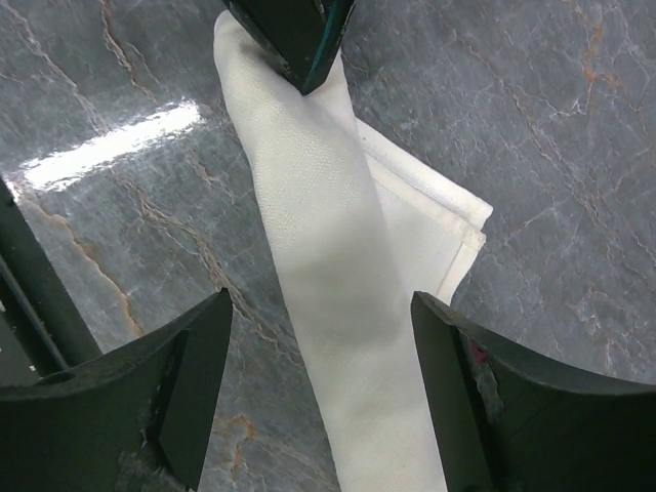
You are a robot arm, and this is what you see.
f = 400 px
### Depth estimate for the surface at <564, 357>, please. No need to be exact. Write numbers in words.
two hundred forty-two millimetres

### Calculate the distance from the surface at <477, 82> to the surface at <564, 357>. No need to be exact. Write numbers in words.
one hundred seventy-one millimetres

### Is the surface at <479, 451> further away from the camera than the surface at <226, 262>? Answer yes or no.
no

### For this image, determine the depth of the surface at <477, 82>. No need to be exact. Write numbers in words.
two hundred thirteen millimetres

